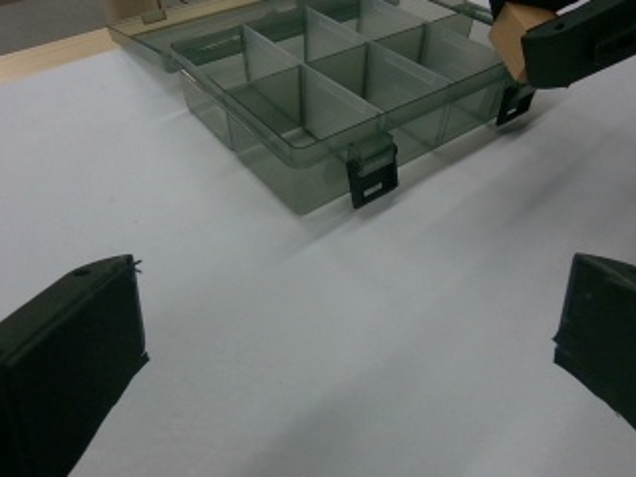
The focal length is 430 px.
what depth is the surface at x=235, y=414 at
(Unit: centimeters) 15.1 centimeters
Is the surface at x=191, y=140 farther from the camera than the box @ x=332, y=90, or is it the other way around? the surface at x=191, y=140
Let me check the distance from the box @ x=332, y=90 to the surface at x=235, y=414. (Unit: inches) 6.3 inches
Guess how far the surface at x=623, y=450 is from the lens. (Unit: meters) 0.146 meters
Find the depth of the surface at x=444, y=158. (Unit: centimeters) 25.1 centimeters
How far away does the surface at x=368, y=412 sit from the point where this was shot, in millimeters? 153 millimeters
